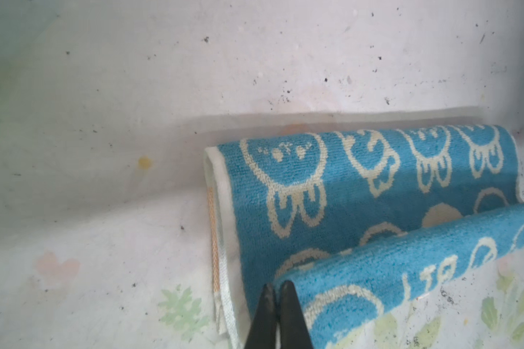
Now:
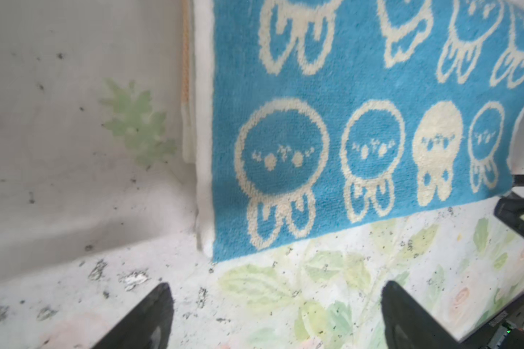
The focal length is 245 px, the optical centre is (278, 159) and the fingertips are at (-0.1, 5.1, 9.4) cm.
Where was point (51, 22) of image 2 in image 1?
[129, 266]
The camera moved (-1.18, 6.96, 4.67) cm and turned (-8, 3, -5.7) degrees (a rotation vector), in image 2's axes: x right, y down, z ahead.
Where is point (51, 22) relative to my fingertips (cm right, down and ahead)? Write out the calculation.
Same point in image 1: (129, 266)
Lens distortion: small, but non-square pixels can throw off triangulation
Estimated depth ~ 8.2 cm
Right of the camera ~ -7.7 cm
Down from the camera ~ -4.3 cm
From the fingertips = (right, down, depth) - fingertips = (-7.7, -4.3, 8.2) - (-0.1, 5.1, 9.4) = (-7.6, -9.4, -1.2) cm
If I closed now, would that point be between the fingertips? no
